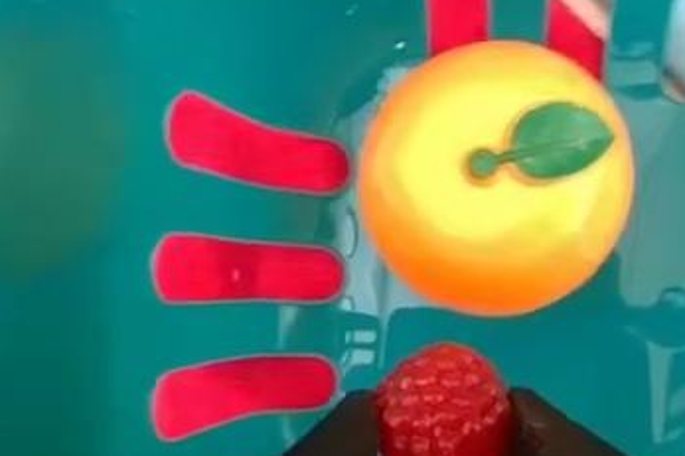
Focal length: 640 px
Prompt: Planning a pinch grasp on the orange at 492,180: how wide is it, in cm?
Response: ~4.8 cm

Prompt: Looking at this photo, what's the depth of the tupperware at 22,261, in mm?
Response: ~91 mm

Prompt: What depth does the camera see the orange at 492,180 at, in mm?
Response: ~106 mm

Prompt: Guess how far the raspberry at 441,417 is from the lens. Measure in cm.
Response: ~9.4 cm

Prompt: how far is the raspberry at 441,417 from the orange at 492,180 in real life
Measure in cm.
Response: ~4.0 cm

